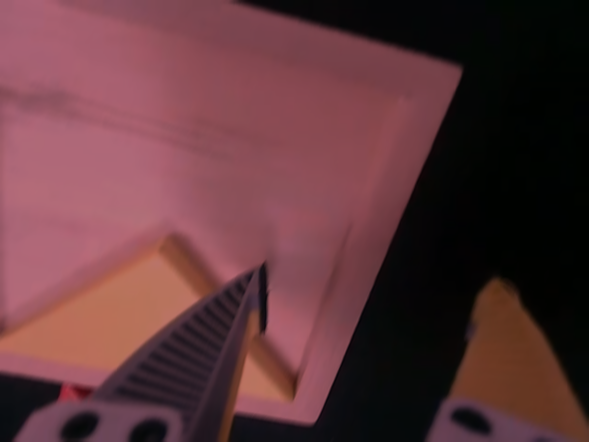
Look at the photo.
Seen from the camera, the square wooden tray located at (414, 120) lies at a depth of 10.1 cm.
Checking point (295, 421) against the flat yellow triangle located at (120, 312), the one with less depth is the flat yellow triangle located at (120, 312).
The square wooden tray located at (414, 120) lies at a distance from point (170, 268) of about 7.5 cm.
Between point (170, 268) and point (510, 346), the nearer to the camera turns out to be point (510, 346).
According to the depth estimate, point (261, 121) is 10.3 cm from the camera.
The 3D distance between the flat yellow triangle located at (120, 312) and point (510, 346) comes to 10.3 cm.
